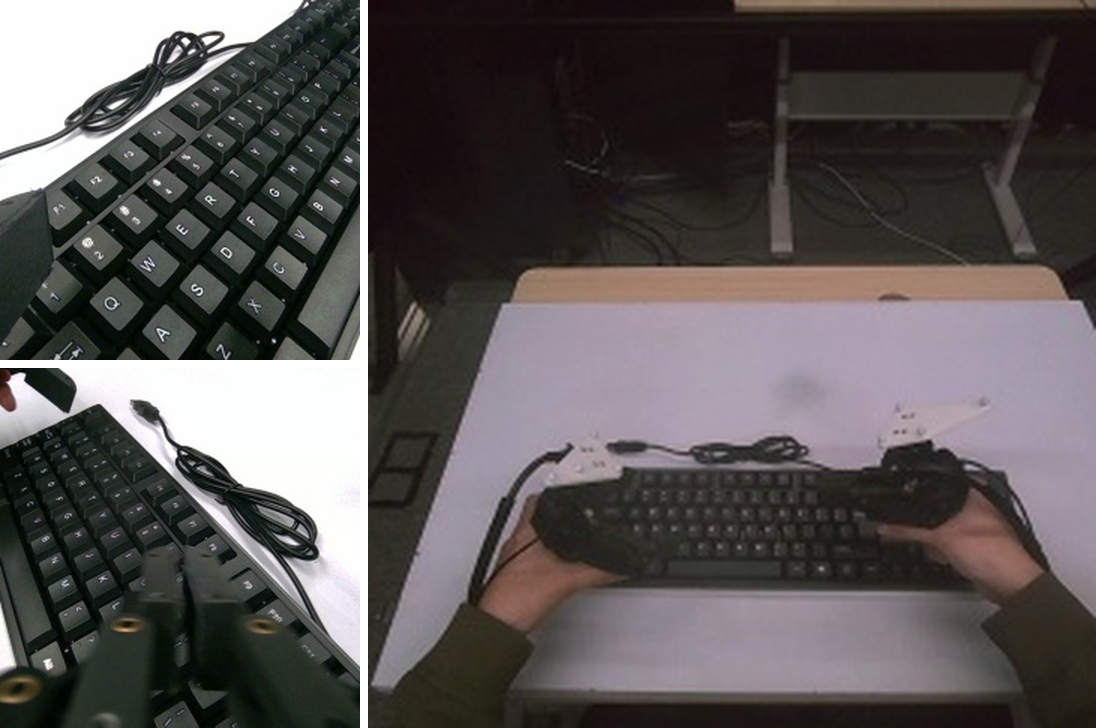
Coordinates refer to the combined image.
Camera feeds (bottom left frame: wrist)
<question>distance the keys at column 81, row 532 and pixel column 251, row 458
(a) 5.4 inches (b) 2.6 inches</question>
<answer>a</answer>
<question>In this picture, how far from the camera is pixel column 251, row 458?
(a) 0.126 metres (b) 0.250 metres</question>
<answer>b</answer>
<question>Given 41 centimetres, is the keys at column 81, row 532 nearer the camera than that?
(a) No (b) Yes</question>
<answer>b</answer>
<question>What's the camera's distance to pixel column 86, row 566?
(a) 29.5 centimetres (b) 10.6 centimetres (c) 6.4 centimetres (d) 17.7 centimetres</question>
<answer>d</answer>
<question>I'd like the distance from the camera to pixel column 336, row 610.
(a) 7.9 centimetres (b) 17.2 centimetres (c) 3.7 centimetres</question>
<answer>b</answer>
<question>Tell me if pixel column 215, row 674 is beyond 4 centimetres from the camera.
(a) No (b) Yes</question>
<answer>b</answer>
